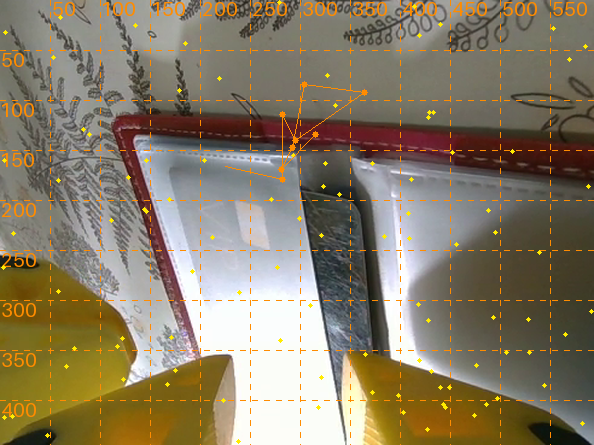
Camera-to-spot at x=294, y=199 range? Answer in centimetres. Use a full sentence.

The depth of the spot at x=294, y=199 is 9.2 cm.

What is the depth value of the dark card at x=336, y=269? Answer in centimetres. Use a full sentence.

In this image, the depth of the dark card at x=336, y=269 is roughly 9.4 cm.

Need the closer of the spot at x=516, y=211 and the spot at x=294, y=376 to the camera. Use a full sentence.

Looking at the spot at x=516, y=211 and the spot at x=294, y=376, the camera sits closer to the spot at x=516, y=211.

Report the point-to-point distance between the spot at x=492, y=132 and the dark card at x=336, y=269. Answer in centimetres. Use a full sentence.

Measured point to point, the spot at x=492, y=132 and the dark card at x=336, y=269 are 3.9 cm apart.

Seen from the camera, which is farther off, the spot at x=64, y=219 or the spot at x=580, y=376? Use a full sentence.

Checking the spot at x=64, y=219 against the spot at x=580, y=376, the farther from the camera turns out to be the spot at x=64, y=219.

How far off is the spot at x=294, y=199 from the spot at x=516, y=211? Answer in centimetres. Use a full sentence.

The spot at x=294, y=199 lies at a distance from the spot at x=516, y=211 of about 4.0 cm.

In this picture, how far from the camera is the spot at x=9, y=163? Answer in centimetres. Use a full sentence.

The spot at x=9, y=163 appears at a camera distance of 23.5 cm.

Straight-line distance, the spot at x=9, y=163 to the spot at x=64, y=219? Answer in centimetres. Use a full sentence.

The actual distance between the spot at x=9, y=163 and the spot at x=64, y=219 is close to 5.0 cm.

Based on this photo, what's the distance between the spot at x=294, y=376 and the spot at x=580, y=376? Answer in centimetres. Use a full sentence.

The spot at x=294, y=376 and the spot at x=580, y=376 are 6.7 cm apart.

